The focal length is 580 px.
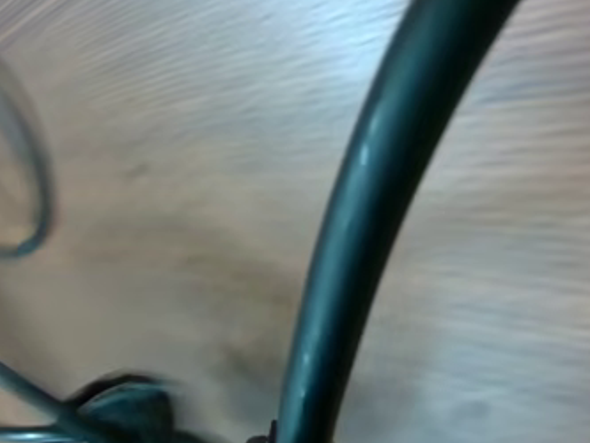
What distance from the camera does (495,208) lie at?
12.2cm

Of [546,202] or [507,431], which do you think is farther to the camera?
[507,431]

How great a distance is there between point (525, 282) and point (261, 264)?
83mm

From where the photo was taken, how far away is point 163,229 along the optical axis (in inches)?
8.24

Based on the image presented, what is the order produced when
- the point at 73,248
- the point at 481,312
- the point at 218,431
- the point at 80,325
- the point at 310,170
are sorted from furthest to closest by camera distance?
the point at 80,325, the point at 73,248, the point at 218,431, the point at 310,170, the point at 481,312

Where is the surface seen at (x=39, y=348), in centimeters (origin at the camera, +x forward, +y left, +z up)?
(34.7, 15.7, -7.8)

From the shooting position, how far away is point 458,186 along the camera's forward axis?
4.95 inches

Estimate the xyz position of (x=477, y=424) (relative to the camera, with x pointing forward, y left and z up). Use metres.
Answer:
(0.144, -0.047, -0.052)

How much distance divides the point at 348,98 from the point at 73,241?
0.175 meters

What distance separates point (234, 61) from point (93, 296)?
15.9 centimetres

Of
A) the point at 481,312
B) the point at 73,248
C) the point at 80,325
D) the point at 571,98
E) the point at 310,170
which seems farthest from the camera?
the point at 80,325

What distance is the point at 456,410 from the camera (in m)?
0.147

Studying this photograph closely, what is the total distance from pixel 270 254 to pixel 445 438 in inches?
2.85

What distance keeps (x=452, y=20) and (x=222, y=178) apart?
0.450ft

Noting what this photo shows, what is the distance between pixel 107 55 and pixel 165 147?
3.8 centimetres

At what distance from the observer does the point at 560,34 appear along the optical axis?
10.3 centimetres

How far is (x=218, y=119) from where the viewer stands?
6.71 inches

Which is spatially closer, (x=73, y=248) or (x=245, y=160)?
(x=245, y=160)

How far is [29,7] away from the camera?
220 mm

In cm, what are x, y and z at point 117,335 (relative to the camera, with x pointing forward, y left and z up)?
(26.7, 8.3, -5.4)

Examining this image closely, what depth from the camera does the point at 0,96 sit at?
0.263 meters

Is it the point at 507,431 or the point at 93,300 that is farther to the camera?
the point at 93,300

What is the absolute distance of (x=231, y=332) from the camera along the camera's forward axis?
0.667ft
